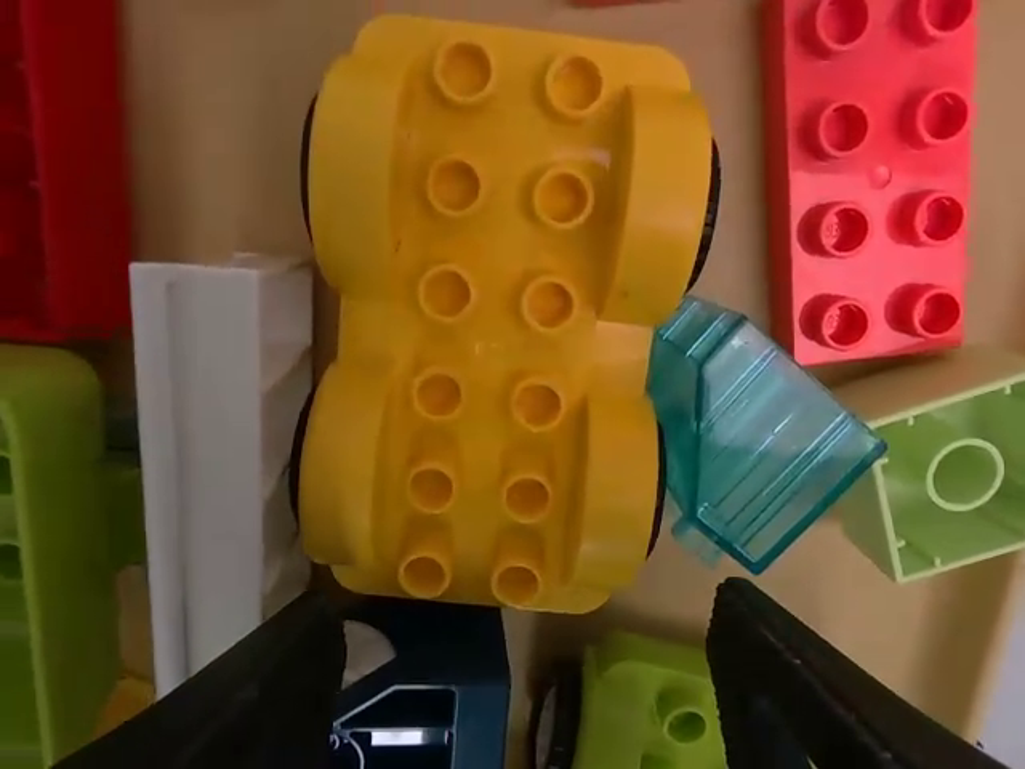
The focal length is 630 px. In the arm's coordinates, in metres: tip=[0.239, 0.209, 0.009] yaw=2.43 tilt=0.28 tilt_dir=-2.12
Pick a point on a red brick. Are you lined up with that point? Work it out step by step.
Red brick: pixel (873, 178)
Going straight down, the gripper lands at: (532, 574)
Error right in the image: about 0.060 m
Error up in the image: about 0.068 m
Image right, in the arm's axes = (cos(yaw), sin(yaw)) = (cos(2.43), sin(2.43)) = (-0.757, 0.653)
Image up, in the arm's axes = (-sin(yaw), cos(yaw)) = (-0.653, -0.757)
Move = error right * image right + error up * image up = 0.060 * (-0.757, 0.653) + 0.068 * (-0.653, -0.757) = (-0.090, -0.012) m
New position = tip + move = (0.239, 0.209) + (-0.090, -0.012) = (0.149, 0.197) m
Distance to move = sqrt((-0.090)^2 + (-0.012)^2) = 0.091 m
Lined up (within 0.02 m)? 0.091 >= 0.02, so no
